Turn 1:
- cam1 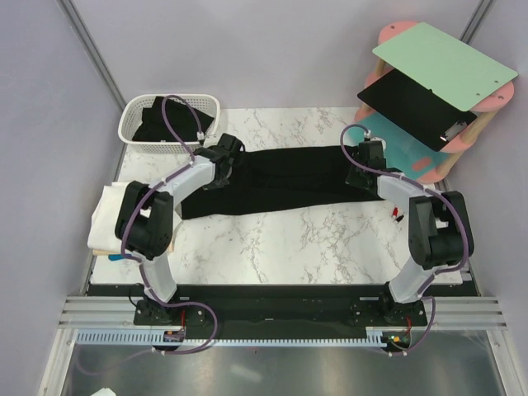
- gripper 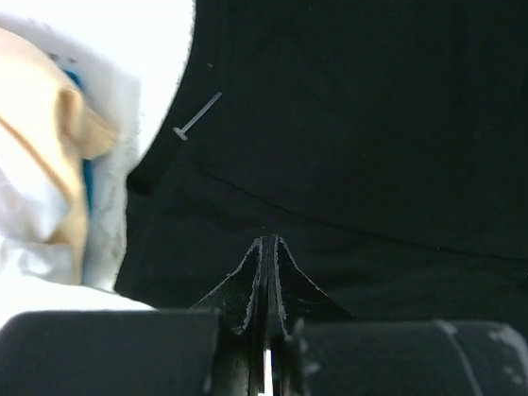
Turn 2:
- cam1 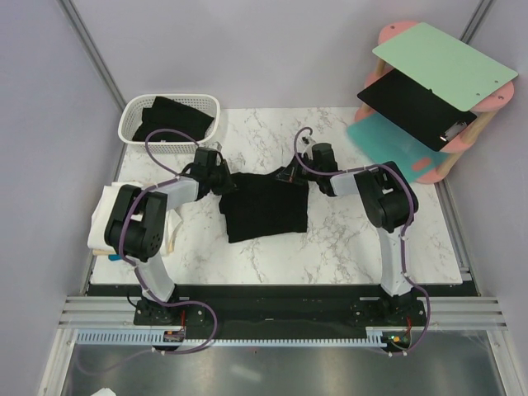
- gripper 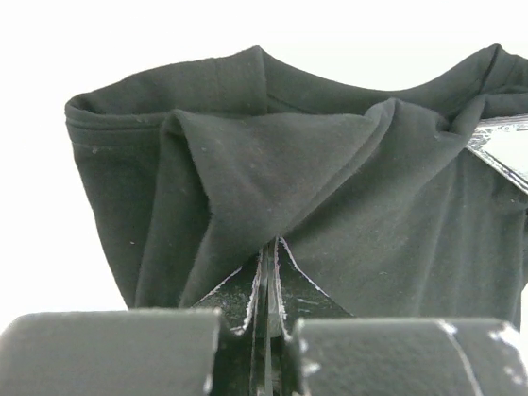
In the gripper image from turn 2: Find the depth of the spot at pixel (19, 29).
117 mm
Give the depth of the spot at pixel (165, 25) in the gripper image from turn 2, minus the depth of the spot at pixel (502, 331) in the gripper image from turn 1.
103 mm
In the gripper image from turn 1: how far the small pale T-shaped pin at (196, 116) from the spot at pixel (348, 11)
96 mm
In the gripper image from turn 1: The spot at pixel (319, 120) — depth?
190 mm
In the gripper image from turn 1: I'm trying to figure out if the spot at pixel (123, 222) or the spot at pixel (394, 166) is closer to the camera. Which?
the spot at pixel (394, 166)
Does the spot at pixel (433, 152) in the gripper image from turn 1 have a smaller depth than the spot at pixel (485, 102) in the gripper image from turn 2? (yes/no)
yes
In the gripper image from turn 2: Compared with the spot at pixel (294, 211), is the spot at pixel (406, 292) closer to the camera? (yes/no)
no
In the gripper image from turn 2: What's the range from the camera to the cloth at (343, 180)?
166 mm
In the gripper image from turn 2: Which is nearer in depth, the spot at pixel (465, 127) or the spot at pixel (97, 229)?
the spot at pixel (97, 229)
